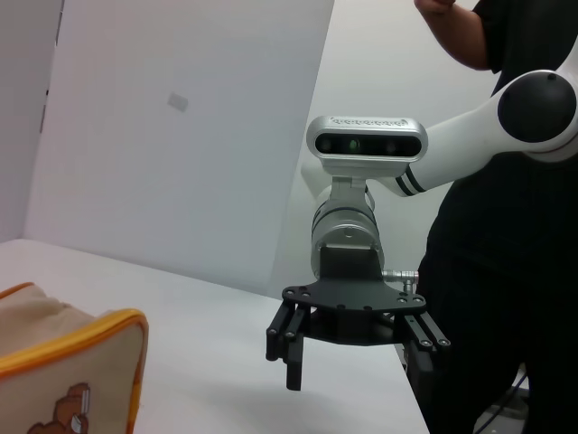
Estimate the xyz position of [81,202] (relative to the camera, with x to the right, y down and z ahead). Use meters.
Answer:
(-0.317, -0.028, 0.872)

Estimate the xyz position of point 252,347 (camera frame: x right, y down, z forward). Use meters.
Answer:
(-0.035, 0.147, 0.631)

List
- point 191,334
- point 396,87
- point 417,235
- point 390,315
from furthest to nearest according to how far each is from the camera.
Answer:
point 417,235, point 396,87, point 191,334, point 390,315

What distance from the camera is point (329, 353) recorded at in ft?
2.18

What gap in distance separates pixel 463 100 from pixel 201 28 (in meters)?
1.02

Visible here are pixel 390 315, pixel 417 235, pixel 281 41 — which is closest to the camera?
pixel 390 315

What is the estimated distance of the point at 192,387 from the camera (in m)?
0.51

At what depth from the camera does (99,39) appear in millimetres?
840

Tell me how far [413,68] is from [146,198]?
101.9 cm

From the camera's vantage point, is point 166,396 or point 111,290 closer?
point 166,396

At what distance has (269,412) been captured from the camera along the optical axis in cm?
49.0

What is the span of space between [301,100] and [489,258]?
0.36 meters

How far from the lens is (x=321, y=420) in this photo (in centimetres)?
49.5

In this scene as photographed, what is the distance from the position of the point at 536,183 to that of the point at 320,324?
503 mm

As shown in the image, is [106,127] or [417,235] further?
[417,235]

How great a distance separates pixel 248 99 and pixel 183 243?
248 mm

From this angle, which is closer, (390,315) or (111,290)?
(390,315)

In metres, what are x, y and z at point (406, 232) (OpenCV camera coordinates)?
(0.405, 0.043, 1.802)

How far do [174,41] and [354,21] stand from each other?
34.21 inches

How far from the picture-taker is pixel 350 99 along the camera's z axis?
5.206ft

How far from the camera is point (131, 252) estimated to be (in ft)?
2.87

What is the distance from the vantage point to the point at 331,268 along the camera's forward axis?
0.44 meters

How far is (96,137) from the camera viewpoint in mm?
859
